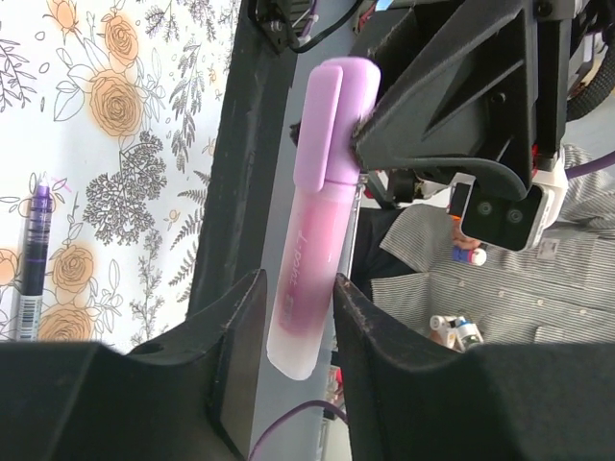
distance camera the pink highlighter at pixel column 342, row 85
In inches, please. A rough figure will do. Roughly 5 inches from the viewpoint.
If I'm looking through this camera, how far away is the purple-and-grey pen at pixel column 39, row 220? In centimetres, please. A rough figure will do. About 20 centimetres.
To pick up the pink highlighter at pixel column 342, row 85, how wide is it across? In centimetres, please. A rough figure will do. Something like 2 centimetres.
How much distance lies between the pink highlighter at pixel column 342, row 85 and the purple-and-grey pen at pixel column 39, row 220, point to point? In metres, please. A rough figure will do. approx 0.17 metres
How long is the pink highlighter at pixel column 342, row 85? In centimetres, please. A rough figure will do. 11 centimetres.
